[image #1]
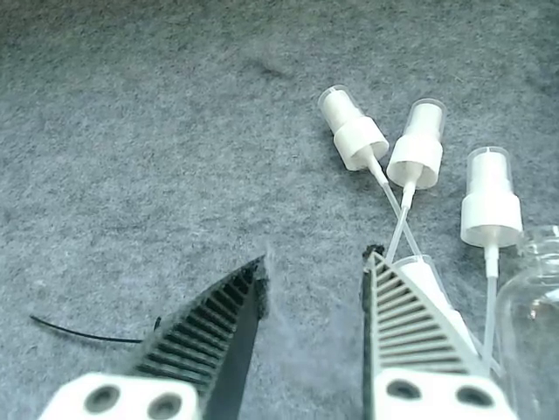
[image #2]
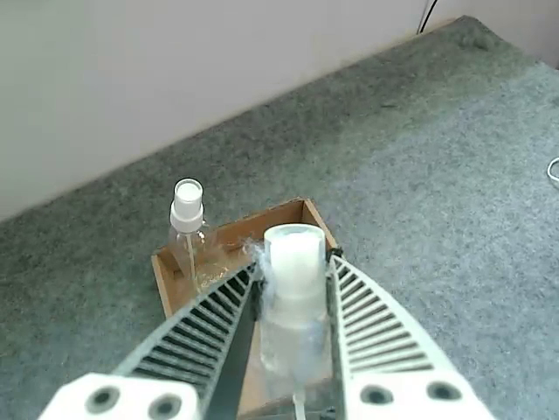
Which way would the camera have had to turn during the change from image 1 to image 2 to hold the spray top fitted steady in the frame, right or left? Left
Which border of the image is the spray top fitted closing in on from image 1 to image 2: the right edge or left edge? Left edge
